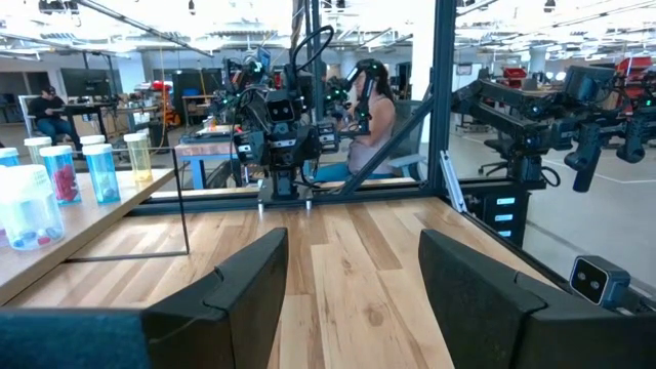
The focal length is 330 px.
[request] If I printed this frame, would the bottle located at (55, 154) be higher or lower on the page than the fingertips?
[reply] higher
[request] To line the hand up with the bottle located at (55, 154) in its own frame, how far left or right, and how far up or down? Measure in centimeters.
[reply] left: 30.3, down: 3.1
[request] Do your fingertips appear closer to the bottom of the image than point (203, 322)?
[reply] no
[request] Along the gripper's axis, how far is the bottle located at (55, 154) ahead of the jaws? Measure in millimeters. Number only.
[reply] 243
